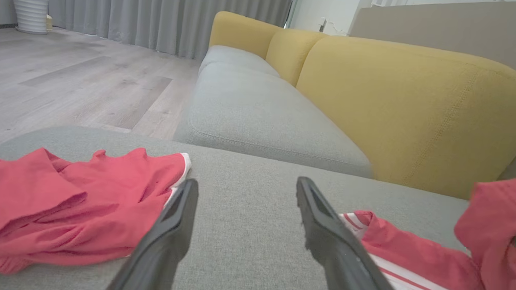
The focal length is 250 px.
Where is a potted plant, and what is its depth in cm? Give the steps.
Location: (30, 4)
Endpoints: (14, 1), (48, 1)
Size in pixels = 48 - 14 = 34 px
Actual size ~ 30.9 cm
Distance from the camera = focal length * actual size / size in pixels = 250 * 30.9 / 34 = 227.2 cm
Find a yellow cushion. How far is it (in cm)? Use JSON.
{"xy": [294, 41], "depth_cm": 183.0}
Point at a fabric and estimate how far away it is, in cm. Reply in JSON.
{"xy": [251, 116], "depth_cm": 70.0}
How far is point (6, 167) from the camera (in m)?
0.225
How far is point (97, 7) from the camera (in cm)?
309.9
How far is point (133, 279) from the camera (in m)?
0.062
